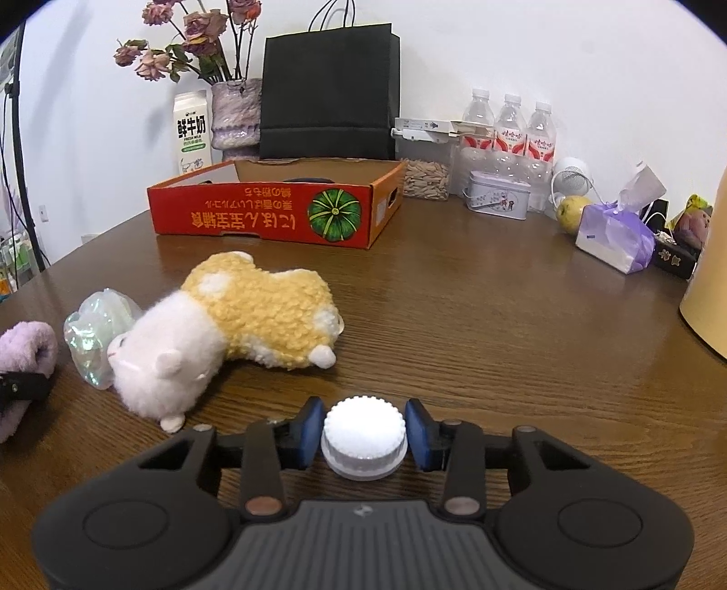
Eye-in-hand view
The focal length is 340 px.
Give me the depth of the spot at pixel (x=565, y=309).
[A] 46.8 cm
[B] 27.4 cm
[B]
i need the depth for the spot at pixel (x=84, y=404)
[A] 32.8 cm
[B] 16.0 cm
[B]
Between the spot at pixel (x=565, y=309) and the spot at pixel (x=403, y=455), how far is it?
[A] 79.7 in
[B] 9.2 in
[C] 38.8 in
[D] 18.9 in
[B]
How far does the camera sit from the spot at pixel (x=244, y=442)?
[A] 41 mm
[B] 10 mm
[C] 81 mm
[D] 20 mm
[C]
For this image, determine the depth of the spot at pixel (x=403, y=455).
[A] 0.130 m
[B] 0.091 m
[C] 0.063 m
[A]
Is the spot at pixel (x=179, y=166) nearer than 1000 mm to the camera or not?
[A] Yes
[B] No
[A]
